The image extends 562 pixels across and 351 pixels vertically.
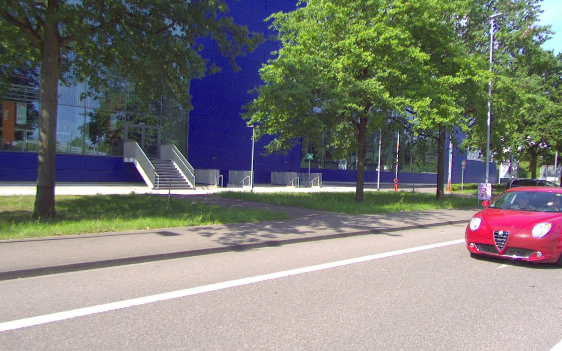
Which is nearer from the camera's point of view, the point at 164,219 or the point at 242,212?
the point at 164,219

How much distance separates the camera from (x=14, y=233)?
8089 mm

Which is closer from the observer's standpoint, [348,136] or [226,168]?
[348,136]

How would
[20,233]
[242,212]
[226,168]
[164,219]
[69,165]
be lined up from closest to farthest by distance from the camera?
[20,233], [164,219], [242,212], [69,165], [226,168]

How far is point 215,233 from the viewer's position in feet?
32.1

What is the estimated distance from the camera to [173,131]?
1638 inches

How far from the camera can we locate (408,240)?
1061cm

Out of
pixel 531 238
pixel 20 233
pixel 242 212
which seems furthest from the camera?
pixel 242 212

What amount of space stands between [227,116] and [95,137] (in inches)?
601

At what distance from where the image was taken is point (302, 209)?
1646 centimetres

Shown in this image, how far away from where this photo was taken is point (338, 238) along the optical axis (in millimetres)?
10385

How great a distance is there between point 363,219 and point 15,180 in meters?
20.2

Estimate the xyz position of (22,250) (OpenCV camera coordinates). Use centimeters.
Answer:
(-452, 127, 689)

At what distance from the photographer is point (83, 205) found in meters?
15.4

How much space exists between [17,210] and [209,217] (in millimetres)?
7129

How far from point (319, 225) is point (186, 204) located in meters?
6.48

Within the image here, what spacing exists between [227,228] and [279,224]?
5.68ft

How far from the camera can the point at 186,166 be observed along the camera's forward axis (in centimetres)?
2657

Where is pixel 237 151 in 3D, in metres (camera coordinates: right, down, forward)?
(-3.68, -1.89, 34.09)

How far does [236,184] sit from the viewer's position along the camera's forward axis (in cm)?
3419

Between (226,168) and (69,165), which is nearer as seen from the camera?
(69,165)

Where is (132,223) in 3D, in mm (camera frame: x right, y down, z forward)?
(-3823, 1178, 10329)

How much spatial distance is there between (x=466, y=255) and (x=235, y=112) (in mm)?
27094
